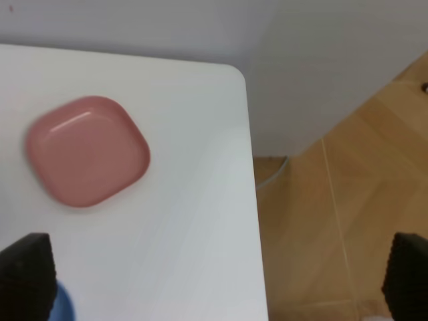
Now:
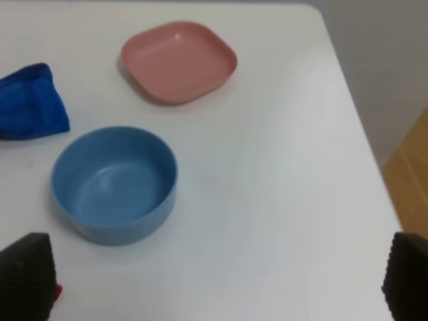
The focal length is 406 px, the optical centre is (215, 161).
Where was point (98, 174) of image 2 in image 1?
out of view
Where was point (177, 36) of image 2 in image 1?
[88, 113]
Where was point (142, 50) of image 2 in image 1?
[47, 133]
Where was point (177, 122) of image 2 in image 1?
[79, 233]
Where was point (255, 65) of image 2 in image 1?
[169, 153]
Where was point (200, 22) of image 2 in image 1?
[117, 86]
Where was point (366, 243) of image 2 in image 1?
out of view
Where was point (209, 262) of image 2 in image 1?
out of view
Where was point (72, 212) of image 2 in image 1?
out of view
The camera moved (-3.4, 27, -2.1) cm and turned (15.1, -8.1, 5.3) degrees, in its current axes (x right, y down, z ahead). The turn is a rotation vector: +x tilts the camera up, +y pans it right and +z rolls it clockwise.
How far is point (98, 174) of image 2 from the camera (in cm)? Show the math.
Match in image 1: out of view, so can't triangulate
Depth by eye ~ 41.7 cm
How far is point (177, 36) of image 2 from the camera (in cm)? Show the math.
Match in image 1: (88, 113)
Lens distortion: small
Without the rotation = (88, 113) rotated by (-15.1, 8.1, -5.3) degrees = (149, 230)
Disparity in y = 230 - 36 = 194 px
Pixels from centre = 230 - 161 = 69 px
Depth = (focal length * move down - pixels from centre * move ahead) / disparity = (406 * 27 - 69 * (-2.1)) / 194 = (10962 - (-144.9)) / 194 = 11106.9 / 194 = 57.3 cm
